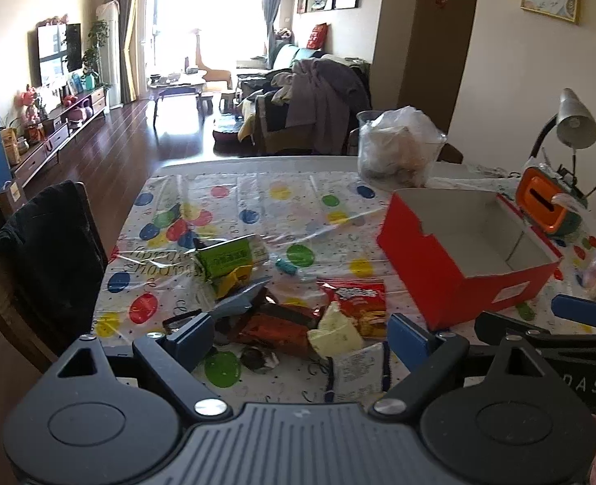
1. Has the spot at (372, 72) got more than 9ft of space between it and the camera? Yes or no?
no
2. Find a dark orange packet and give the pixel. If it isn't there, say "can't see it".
(277, 327)
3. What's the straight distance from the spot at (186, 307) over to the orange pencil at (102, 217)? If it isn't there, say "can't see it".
can't see it
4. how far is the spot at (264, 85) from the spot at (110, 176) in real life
Around 4.9ft, point to point.
